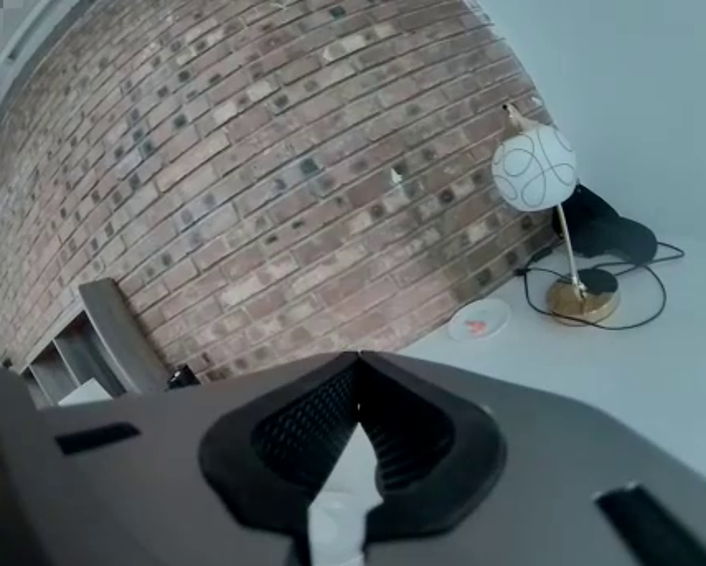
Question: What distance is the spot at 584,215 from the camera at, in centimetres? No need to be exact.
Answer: 46

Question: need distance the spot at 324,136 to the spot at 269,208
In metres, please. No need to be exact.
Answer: 0.22

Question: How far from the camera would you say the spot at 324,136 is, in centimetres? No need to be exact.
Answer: 52

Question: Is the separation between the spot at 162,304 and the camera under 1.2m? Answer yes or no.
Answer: Yes.

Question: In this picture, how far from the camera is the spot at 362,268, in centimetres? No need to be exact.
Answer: 61

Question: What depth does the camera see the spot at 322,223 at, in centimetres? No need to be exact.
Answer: 58

